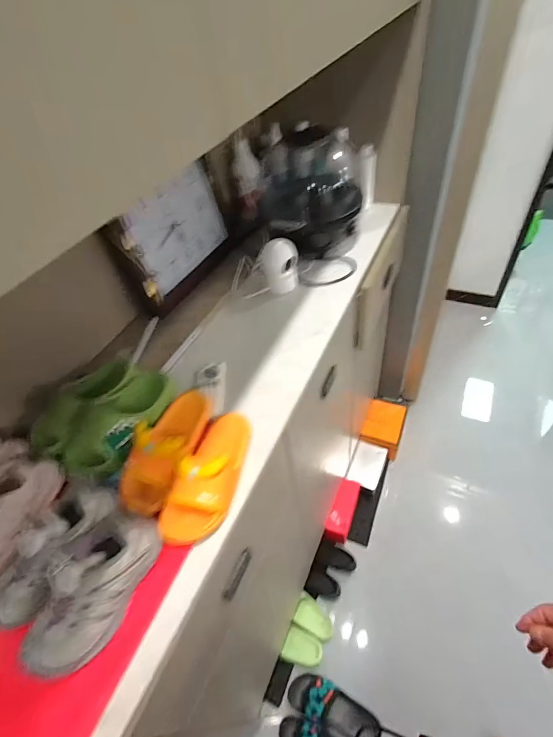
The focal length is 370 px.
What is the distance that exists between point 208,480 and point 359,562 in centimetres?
176.5

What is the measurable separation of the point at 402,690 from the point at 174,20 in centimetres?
231.5

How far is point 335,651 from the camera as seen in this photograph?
5.844 ft

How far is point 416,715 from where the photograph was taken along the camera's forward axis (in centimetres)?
155.4

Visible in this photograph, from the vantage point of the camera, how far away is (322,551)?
132.0 centimetres

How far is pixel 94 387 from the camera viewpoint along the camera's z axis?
0.595 meters

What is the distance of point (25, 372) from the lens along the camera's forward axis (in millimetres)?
756

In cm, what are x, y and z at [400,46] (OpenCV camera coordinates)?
(26.4, -68.5, 79.1)

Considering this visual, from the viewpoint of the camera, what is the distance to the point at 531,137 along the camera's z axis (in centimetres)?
157.0

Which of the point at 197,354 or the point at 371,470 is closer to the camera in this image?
the point at 197,354

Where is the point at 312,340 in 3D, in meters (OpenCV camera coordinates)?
(0.067, -0.053, 0.697)

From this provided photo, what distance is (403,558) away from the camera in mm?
1909

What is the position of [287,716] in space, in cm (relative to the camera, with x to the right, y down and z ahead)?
(3.3, 102.2, 109.2)

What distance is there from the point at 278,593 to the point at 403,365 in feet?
3.261

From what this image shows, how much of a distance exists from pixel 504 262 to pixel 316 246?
5.024 ft

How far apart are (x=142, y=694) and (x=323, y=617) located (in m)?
0.978

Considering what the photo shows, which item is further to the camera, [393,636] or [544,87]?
[393,636]

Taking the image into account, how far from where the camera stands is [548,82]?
1445 millimetres

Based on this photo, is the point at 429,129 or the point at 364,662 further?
the point at 364,662

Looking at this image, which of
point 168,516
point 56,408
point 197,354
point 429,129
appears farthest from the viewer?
point 429,129

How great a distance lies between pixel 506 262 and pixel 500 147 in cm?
53.1

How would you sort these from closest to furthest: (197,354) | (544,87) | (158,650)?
(158,650), (197,354), (544,87)

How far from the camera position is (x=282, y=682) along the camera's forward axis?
113.2cm
